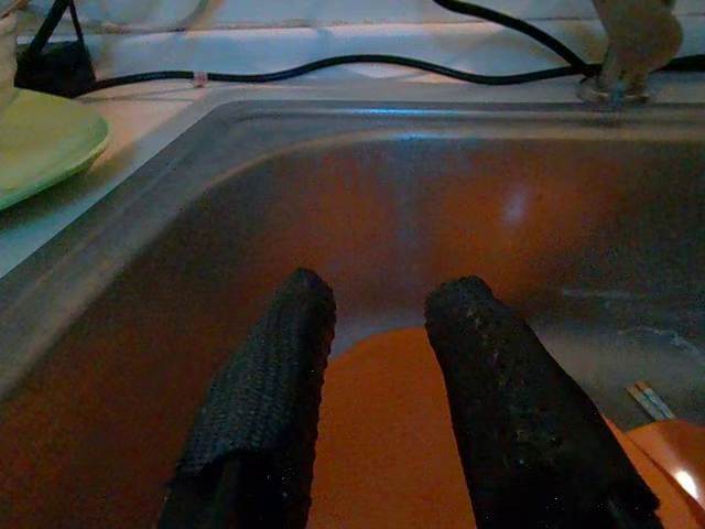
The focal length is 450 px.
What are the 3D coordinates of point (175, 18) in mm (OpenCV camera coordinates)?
(-140, -195, 354)

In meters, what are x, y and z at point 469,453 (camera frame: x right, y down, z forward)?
(0.019, 0.030, 0.070)

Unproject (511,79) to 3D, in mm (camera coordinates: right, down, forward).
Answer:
(118, -133, 322)

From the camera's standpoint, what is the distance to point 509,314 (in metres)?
0.080

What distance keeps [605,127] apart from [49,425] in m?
0.314

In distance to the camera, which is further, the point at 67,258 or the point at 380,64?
the point at 380,64

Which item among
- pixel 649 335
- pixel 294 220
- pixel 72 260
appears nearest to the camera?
pixel 72 260

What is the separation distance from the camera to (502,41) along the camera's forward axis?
0.314 m

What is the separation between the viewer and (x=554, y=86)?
0.310 meters

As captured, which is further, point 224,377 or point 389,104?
point 389,104

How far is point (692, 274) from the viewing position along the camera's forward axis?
0.302 meters

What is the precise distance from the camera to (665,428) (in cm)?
23.7

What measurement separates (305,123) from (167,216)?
4.70 inches

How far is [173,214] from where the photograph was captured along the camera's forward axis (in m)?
0.207

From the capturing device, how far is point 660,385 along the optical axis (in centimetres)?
30.5

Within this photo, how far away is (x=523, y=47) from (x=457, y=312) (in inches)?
11.69

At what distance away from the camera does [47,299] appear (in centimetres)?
15.2

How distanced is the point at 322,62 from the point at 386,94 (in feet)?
0.224

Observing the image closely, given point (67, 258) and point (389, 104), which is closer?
point (67, 258)

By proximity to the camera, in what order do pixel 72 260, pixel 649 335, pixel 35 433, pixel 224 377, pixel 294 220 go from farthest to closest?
1. pixel 649 335
2. pixel 294 220
3. pixel 72 260
4. pixel 35 433
5. pixel 224 377

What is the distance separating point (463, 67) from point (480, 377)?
0.310 m

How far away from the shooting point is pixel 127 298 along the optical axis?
17.5 cm
